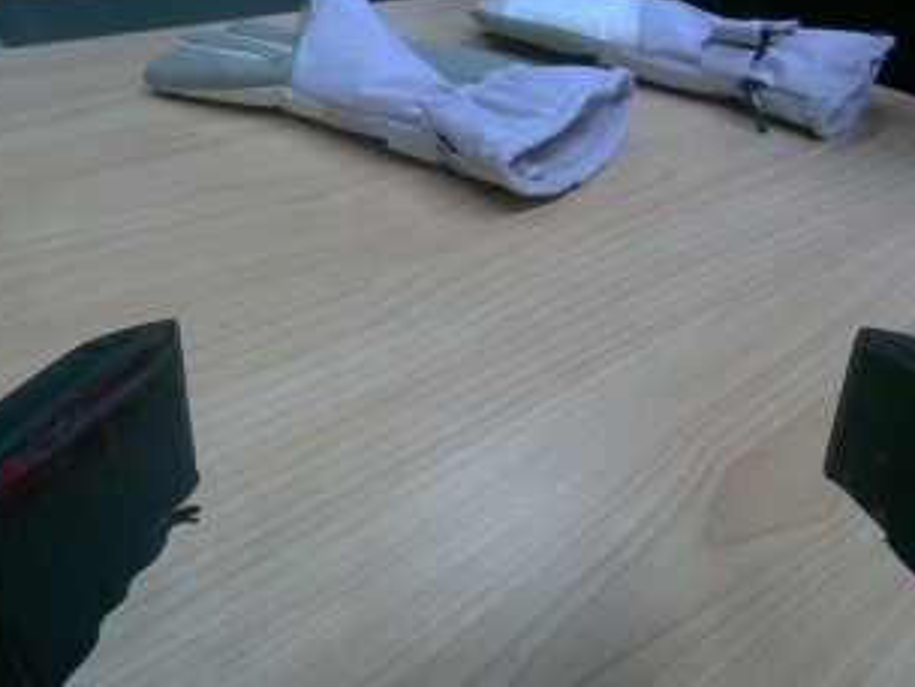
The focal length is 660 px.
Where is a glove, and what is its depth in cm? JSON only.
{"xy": [802, 73], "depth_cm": 33.1}
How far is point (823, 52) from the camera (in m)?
0.347
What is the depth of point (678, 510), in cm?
15.5
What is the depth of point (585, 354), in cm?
19.8
